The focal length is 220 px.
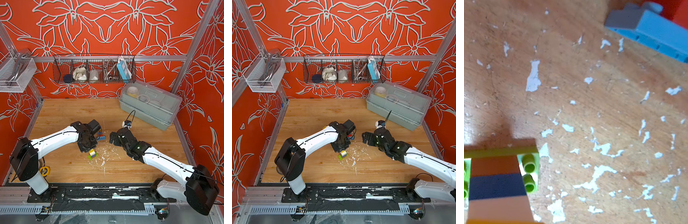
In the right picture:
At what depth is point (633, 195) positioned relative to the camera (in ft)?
0.710

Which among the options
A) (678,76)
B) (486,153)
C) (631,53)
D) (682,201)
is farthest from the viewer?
(682,201)

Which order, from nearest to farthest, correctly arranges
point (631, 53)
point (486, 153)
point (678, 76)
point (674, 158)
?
point (486, 153)
point (631, 53)
point (678, 76)
point (674, 158)

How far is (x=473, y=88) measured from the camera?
0.132 metres

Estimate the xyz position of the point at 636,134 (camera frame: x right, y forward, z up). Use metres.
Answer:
(0.042, 0.193, -0.016)

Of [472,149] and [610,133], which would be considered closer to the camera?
[472,149]

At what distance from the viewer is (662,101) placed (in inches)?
7.49

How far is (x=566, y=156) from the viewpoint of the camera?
177 mm

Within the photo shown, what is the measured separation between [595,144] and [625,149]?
26 mm

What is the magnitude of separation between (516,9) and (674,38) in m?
0.083

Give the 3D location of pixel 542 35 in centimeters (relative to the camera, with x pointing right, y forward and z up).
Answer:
(-2.1, 13.9, 4.3)

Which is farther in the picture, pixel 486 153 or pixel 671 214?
pixel 671 214

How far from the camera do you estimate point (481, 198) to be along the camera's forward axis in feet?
0.358

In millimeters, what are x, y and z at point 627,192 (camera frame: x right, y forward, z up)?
(40, 212, -64)

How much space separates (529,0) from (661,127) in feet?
0.431

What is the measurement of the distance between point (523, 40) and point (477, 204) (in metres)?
0.092

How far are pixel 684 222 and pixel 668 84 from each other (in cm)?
13.8

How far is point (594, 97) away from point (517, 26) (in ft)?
0.229

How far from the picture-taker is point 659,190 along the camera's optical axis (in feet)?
0.737

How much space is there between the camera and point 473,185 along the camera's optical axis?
116 millimetres

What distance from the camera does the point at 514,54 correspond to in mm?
136

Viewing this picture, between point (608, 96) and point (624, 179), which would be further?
point (624, 179)

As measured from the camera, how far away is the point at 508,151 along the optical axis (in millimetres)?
153
